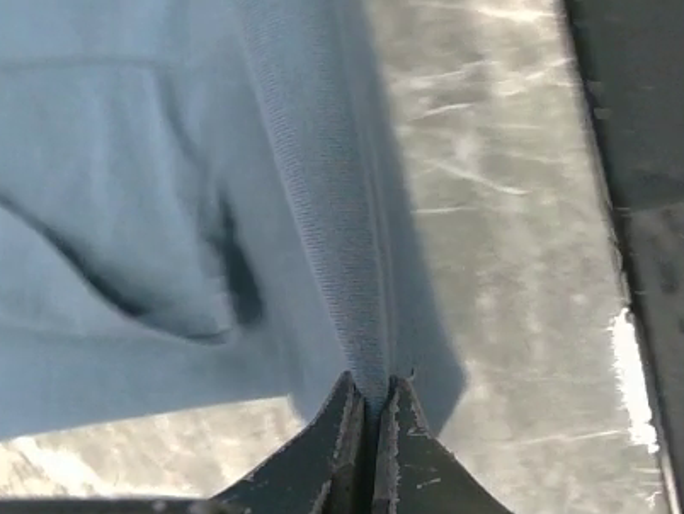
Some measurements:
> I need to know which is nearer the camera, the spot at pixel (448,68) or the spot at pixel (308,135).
spot at pixel (308,135)
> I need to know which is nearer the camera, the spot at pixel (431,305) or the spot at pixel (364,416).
spot at pixel (364,416)
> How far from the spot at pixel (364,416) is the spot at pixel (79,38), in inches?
10.6
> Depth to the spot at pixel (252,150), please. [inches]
11.4
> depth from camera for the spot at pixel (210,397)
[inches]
11.7
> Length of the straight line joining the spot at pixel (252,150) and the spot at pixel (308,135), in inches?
5.0
